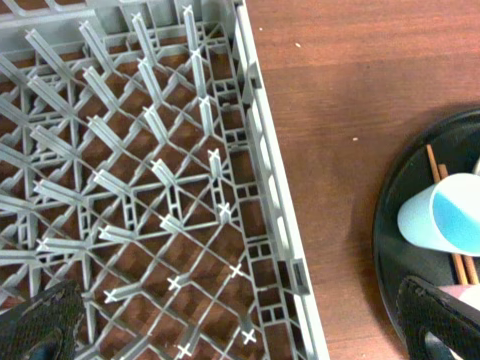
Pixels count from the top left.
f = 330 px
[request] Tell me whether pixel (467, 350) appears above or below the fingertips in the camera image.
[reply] Below.
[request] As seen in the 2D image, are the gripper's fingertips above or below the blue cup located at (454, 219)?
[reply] Below.
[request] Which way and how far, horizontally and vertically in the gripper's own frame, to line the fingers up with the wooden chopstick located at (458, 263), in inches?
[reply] Right by 9.7 inches, then down by 6.9 inches.
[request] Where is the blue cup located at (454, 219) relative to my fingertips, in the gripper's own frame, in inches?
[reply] Right by 8.9 inches, then down by 4.5 inches, then forward by 8.6 inches.
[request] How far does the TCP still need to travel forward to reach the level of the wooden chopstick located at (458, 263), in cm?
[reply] 21.9 centimetres.
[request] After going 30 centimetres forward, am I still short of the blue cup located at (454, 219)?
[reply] No.
